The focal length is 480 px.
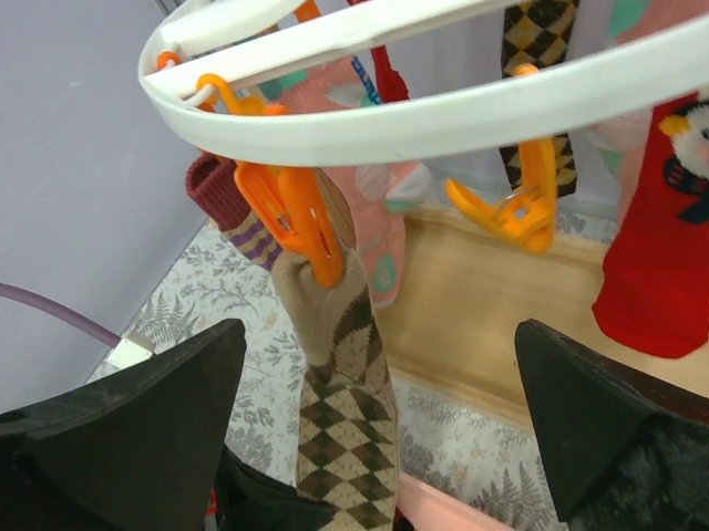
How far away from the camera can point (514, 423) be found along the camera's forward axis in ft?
1.70

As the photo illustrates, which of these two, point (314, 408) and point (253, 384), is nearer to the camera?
point (314, 408)

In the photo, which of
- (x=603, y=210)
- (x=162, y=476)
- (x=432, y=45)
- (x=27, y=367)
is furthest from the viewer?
(x=27, y=367)

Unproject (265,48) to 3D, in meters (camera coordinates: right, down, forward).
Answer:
(-0.035, -0.086, 0.193)

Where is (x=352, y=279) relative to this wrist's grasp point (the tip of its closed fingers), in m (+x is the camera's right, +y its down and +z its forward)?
(-0.009, -0.012, 0.125)

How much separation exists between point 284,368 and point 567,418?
0.58 metres

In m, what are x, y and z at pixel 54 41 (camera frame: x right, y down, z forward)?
(-0.381, -0.286, 0.631)

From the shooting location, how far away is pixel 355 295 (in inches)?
11.09

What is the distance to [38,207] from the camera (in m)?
0.67

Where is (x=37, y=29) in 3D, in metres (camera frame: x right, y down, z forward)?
(-0.390, -0.291, 0.611)

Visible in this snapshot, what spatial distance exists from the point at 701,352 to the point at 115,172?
819 millimetres

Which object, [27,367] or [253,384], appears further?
[27,367]

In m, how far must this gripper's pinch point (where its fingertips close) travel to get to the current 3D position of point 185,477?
0.07

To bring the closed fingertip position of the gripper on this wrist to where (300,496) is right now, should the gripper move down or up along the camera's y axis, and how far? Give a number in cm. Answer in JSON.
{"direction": "down", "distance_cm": 14.6}

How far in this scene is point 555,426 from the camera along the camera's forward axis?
11.3 centimetres

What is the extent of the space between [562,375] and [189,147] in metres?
0.84

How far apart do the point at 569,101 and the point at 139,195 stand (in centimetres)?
79.0

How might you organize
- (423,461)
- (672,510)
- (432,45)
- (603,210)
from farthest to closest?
(603,210)
(432,45)
(423,461)
(672,510)

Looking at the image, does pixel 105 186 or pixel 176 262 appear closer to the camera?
pixel 105 186

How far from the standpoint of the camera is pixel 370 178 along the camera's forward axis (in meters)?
0.46

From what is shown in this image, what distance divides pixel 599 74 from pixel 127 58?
760 mm

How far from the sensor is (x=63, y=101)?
25.95 inches

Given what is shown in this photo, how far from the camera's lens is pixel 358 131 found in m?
0.12

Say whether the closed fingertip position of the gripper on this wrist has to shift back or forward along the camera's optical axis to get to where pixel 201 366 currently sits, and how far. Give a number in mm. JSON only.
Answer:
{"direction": "back", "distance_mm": 33}

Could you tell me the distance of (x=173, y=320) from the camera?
0.76 m

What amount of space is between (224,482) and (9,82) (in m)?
0.59

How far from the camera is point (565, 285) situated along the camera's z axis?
0.59 meters
